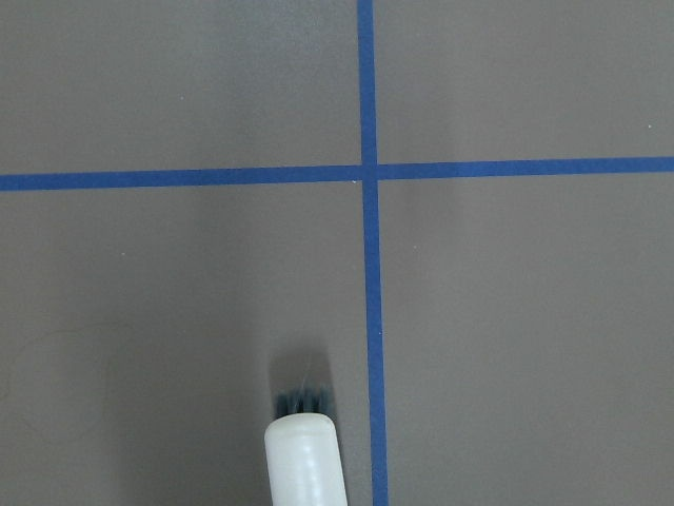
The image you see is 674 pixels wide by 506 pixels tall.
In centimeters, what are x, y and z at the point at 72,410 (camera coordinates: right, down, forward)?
(-16.5, 9.9, 30.2)

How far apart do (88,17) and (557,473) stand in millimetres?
418

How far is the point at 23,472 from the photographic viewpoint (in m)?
0.300

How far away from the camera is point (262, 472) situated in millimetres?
309

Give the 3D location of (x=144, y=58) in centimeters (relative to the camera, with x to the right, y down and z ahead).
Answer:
(-12.0, -12.0, 30.3)

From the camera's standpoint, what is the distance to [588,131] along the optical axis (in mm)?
319

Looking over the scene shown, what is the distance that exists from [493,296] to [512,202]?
0.204ft

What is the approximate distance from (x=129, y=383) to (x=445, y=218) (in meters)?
0.225

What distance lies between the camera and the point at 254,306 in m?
0.308

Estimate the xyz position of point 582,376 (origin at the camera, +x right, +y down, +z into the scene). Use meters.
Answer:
(0.161, 0.082, 0.320)

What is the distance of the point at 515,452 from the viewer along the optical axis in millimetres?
318

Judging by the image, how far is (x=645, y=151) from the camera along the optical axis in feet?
1.055

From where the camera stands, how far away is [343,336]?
0.311 metres

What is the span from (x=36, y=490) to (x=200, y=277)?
167 millimetres

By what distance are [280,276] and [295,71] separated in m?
0.130

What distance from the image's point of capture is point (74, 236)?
0.300 metres

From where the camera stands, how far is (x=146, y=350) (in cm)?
30.3

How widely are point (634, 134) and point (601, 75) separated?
0.045 metres
